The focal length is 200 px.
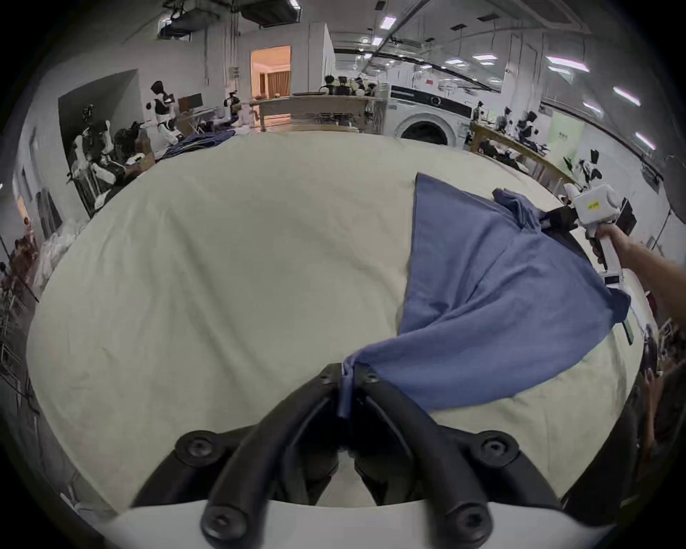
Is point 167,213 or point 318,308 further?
point 167,213

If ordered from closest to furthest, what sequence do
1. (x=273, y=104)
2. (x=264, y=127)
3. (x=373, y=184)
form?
(x=373, y=184)
(x=273, y=104)
(x=264, y=127)

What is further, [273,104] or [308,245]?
[273,104]

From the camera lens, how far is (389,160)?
17.62 inches

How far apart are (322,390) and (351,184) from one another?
31.3cm

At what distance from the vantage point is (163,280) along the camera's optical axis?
0.540 feet

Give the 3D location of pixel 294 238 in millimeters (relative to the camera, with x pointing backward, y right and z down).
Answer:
(-220, -54, -40)

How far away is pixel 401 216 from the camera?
26.8 centimetres

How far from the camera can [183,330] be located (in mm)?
136

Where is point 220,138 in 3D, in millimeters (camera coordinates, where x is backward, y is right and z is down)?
(-571, -466, -521)

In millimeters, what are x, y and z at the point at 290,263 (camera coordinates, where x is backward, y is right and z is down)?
(-196, -52, -12)

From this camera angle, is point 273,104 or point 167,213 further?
point 273,104

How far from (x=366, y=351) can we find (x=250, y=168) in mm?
418

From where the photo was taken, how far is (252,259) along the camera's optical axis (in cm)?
19.5

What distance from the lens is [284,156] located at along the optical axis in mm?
425

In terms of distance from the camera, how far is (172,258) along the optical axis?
0.19 meters

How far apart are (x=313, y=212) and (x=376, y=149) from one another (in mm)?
404

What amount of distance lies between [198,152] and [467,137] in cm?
156.1

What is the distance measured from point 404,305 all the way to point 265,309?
11.9cm

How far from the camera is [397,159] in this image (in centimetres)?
46.0

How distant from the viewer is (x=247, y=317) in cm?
15.3

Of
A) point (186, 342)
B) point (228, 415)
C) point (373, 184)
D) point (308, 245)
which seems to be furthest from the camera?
point (373, 184)

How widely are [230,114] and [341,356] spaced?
12.459ft
